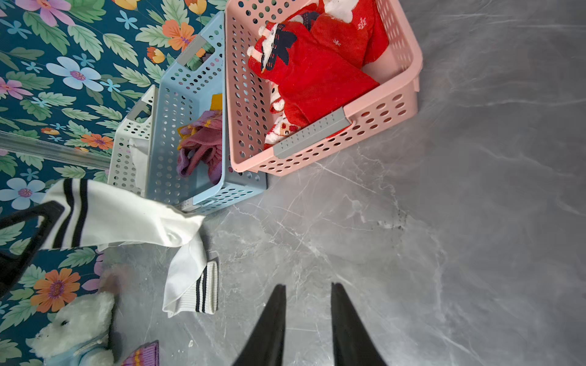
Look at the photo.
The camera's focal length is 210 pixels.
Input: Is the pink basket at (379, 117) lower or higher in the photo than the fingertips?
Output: Higher.
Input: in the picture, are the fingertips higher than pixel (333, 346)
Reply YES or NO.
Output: YES.
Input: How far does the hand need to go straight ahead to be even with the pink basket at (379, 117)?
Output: Approx. 14.8 cm.
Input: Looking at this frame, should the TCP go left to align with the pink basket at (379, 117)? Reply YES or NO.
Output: NO.
